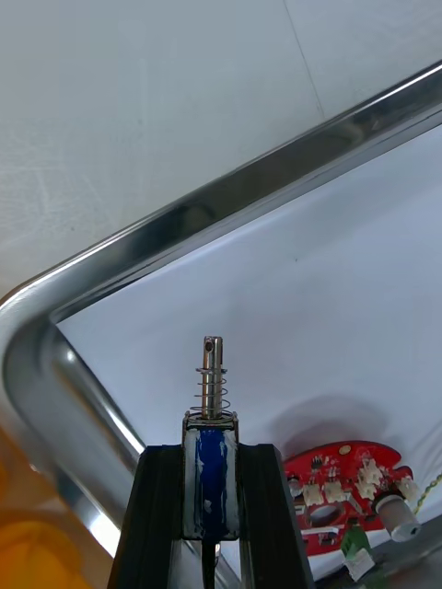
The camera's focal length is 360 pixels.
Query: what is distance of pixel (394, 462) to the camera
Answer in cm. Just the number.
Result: 17.9
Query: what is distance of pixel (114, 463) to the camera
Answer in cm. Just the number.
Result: 16.3
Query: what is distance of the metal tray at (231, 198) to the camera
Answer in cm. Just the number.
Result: 11.9
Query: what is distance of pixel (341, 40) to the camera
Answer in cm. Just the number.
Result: 13.9
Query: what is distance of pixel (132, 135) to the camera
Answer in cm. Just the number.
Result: 13.7
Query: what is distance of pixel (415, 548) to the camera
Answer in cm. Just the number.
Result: 21.0
